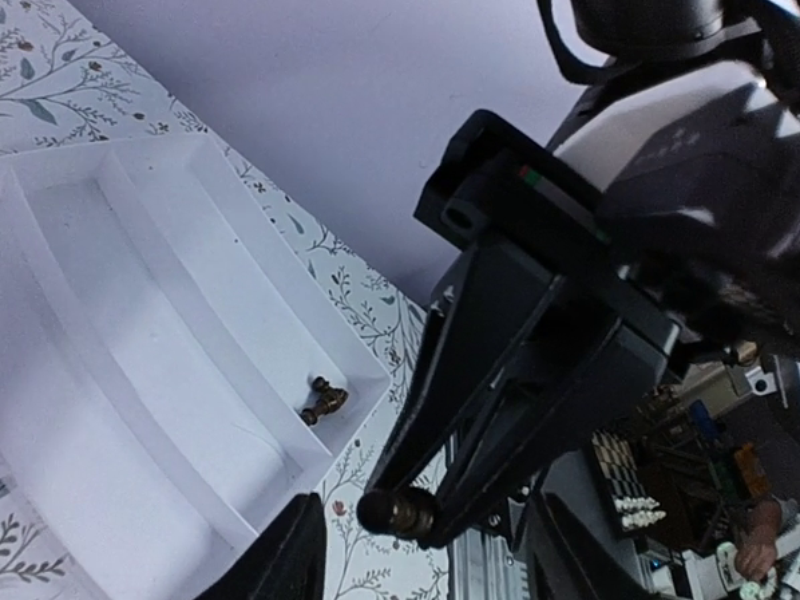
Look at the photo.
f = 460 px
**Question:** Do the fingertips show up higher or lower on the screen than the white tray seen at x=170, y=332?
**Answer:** Lower.

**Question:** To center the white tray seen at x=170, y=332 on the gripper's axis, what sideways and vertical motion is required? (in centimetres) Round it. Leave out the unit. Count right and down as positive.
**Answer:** [-16, 5]

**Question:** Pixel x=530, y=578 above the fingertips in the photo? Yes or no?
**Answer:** No.

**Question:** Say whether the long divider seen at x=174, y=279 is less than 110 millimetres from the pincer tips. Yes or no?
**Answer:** No.

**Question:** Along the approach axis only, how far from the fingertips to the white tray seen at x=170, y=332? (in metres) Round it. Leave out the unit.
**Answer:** 0.16

